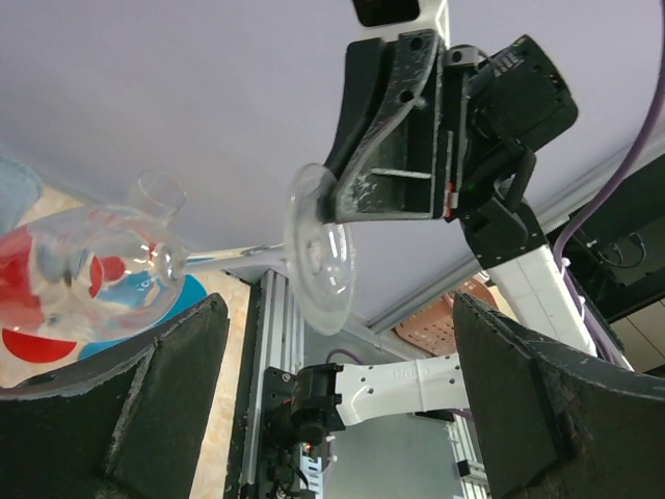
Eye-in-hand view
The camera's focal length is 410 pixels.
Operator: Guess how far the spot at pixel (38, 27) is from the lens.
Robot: About 50.6 cm.
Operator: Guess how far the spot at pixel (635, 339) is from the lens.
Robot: About 386.7 cm.
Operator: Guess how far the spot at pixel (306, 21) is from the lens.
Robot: About 51.6 cm.
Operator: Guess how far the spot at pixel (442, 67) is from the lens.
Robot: About 22.1 cm.
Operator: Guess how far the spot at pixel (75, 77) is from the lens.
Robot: About 54.9 cm.
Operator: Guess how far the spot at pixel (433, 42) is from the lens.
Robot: About 20.6 cm.
